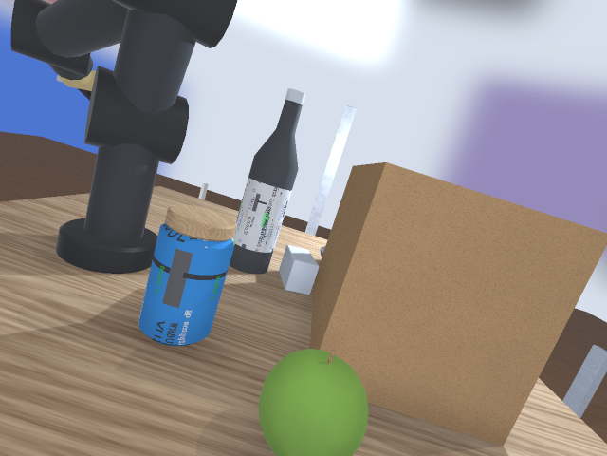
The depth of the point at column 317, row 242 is 0.906 m.
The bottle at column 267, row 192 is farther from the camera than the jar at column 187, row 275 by 0.223 m.
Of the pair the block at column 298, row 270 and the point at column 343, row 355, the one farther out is the block at column 298, row 270.
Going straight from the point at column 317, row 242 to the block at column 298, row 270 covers 0.404 m.
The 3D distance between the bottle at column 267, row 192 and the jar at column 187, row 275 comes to 0.248 m.
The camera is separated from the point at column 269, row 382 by 0.221 m.
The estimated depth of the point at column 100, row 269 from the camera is 0.385 m.
